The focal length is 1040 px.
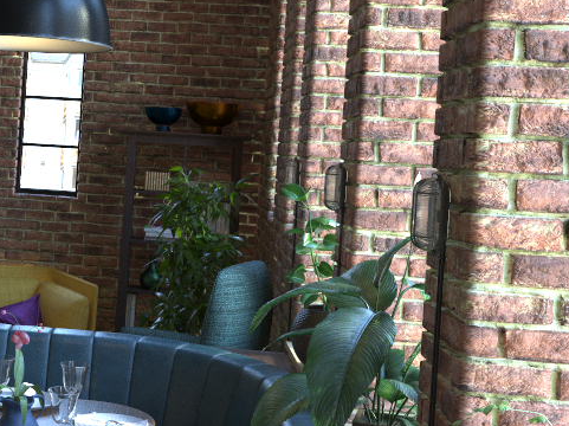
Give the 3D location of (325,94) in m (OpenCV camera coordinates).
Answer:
(0.16, -0.48, 4.35)

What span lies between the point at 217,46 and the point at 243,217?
1087 millimetres

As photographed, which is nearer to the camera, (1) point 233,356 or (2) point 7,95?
(1) point 233,356

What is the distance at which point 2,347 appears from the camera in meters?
4.05

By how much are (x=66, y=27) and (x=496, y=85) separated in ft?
4.10

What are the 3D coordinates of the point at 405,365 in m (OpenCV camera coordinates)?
(0.27, 0.34, 2.51)

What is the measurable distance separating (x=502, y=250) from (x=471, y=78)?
1.01ft

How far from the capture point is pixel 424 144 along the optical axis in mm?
3155

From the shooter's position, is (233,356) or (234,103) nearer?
(233,356)

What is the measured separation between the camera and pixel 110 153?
658 centimetres

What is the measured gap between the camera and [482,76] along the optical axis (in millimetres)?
1928

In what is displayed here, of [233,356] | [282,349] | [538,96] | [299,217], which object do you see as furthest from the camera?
[282,349]

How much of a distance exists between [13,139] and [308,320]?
131 inches

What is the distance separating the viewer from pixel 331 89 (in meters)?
4.34

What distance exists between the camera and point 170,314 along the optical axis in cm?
544

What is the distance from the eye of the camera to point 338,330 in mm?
2373

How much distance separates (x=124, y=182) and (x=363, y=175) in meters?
3.66

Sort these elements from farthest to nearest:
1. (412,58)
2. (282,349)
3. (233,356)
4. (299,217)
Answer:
(282,349), (299,217), (233,356), (412,58)

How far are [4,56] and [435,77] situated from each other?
4023 mm

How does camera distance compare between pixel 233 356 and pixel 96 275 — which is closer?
pixel 233 356

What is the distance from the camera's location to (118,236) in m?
6.61

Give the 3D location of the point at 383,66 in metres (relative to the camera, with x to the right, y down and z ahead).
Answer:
(0.28, -0.43, 3.14)

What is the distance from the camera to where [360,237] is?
10.3 feet
